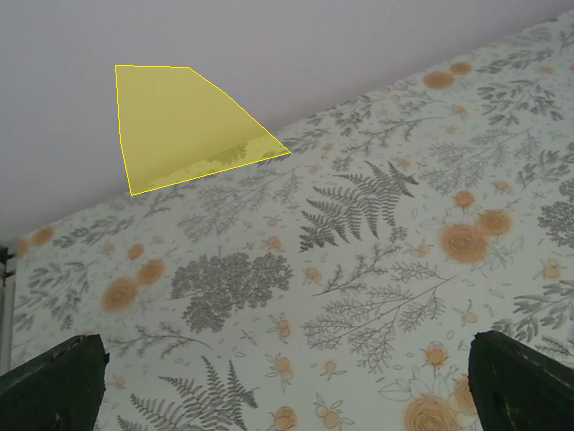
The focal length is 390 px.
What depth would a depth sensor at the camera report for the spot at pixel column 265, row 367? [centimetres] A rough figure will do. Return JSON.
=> {"result_cm": 35}
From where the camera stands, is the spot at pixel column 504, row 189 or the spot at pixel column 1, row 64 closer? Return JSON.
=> {"result": "spot at pixel column 1, row 64"}
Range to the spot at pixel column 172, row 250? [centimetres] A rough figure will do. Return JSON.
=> {"result_cm": 44}
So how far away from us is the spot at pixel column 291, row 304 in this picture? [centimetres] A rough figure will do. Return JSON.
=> {"result_cm": 38}
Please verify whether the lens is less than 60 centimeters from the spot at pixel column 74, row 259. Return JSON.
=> {"result": true}
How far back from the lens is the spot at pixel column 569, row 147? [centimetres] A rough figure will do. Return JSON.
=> {"result_cm": 44}
